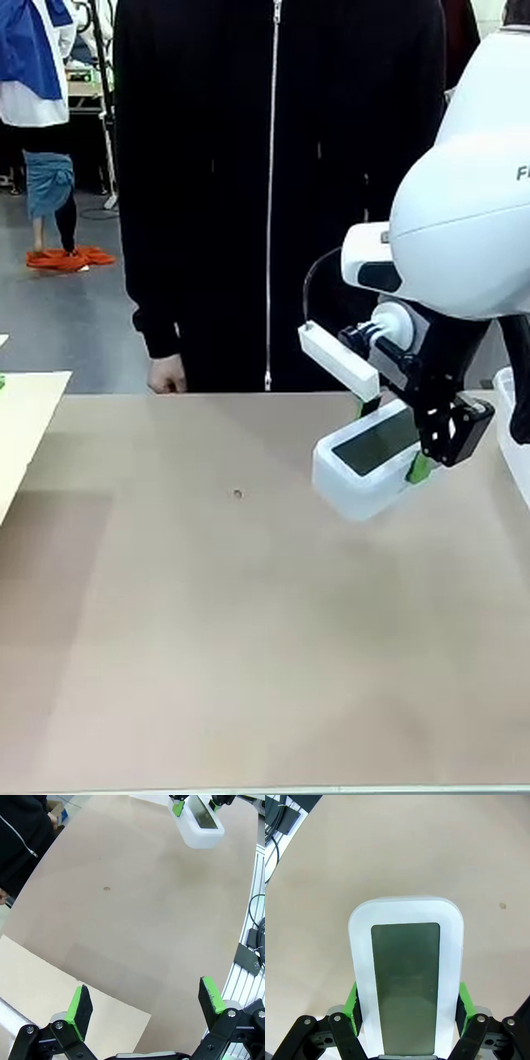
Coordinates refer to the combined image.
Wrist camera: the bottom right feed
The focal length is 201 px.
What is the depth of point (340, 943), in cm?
31.4
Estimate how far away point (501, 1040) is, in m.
0.086
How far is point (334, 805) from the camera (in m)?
0.252
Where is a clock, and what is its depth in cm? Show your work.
Position in the image: (405, 971)
Opposite edges: (355, 976), (459, 977)
Size in the image = sqrt((459 - 355)^2 + (977 - 976)^2) = 104 px
Actual size ≈ 6.1 cm
Distance = focal length * actual size / size in the image = 201 * 6.1 / 104 = 11.8 cm
